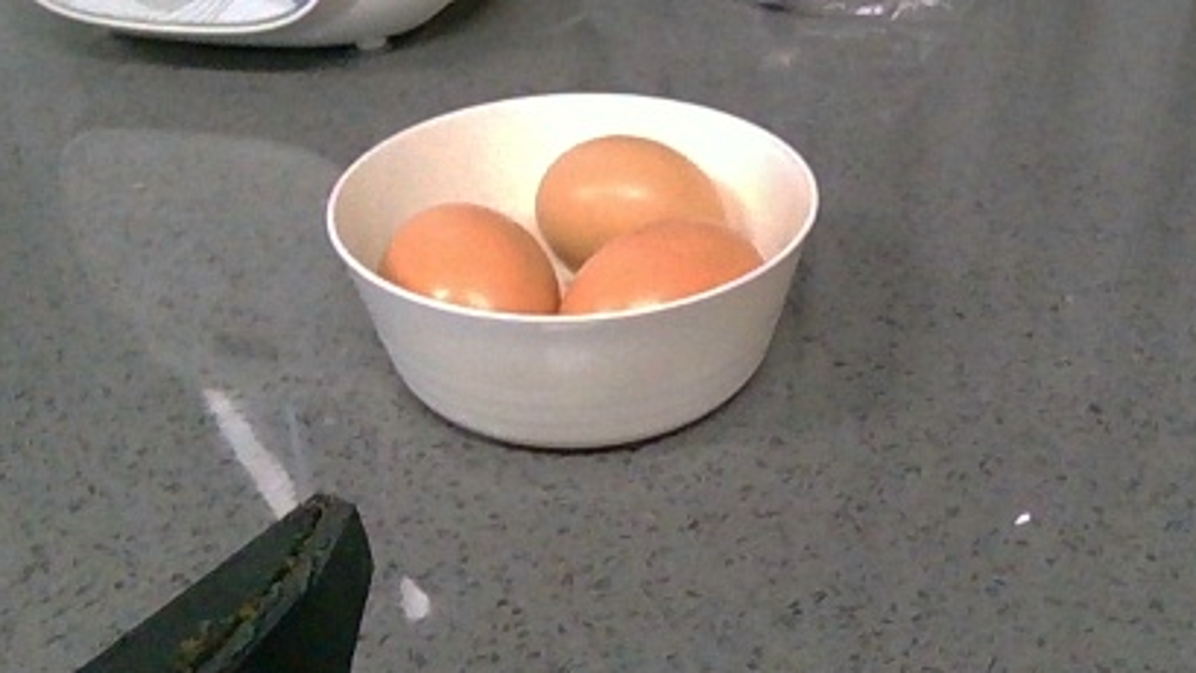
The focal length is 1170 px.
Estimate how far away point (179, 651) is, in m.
0.077
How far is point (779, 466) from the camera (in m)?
0.270
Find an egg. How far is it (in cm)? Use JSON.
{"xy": [466, 256], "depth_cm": 26.7}
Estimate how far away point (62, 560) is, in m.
0.240
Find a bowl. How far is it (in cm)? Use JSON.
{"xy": [536, 381], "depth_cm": 25.0}
